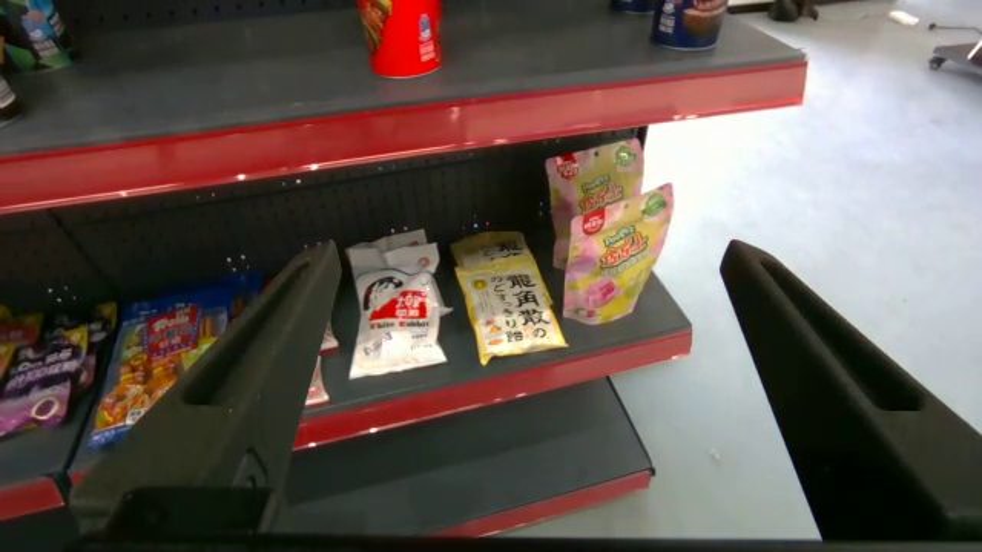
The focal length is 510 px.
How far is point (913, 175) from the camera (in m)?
2.19
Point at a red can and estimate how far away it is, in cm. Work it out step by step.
Position in the image: (396, 55)
Edges: (367, 39), (438, 39)
Apparent span = 438 - 367 = 71 px
Actual span ~ 6.0 cm
Distance from the camera = focal length * actual span / apparent span = 510 * 6.0 / 71 = 43.1 cm
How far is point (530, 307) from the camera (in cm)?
81.1
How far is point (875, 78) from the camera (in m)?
2.81
